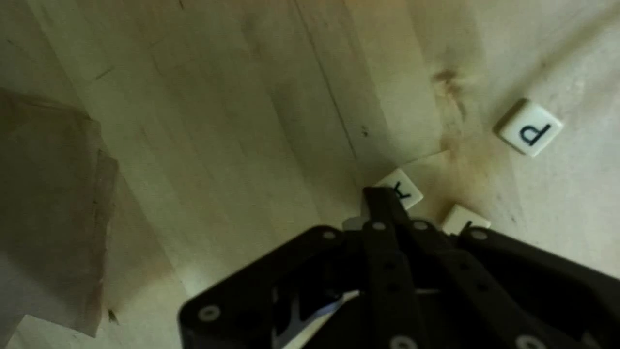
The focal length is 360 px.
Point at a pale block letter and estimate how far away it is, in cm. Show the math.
Pixel: (409, 191)
Edge pixels: (386, 176), (412, 206)
Apparent size = sqrt((412 - 386)^2 + (206 - 176)^2) = 40 px
Physical size: about 1.9 cm
Depth = focal length * physical size / apparent size = 360 * 1.9 / 40 = 17.1 cm
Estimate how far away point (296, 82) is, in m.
0.163
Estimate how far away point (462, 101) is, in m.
0.156
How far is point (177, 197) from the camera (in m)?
0.192
